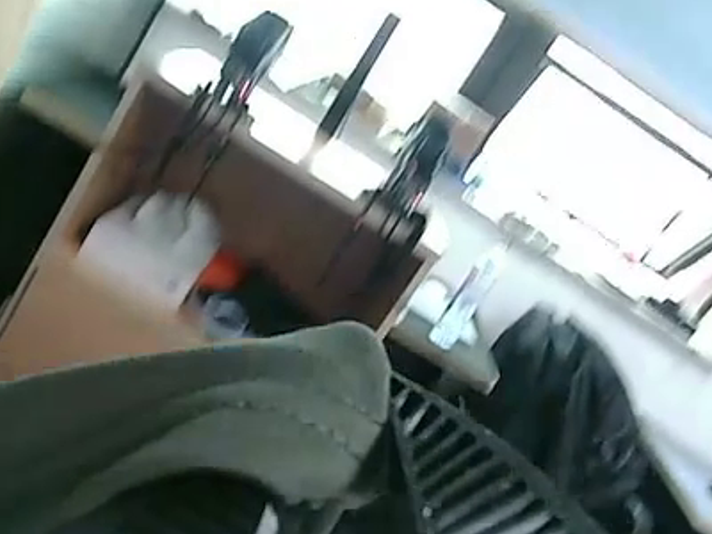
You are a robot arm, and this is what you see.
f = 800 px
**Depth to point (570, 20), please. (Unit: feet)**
7.1 ft

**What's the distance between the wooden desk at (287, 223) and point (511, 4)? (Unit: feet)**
3.3 ft

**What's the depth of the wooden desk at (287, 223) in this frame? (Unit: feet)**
5.4 ft

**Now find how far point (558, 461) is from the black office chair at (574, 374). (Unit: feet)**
0.8 ft

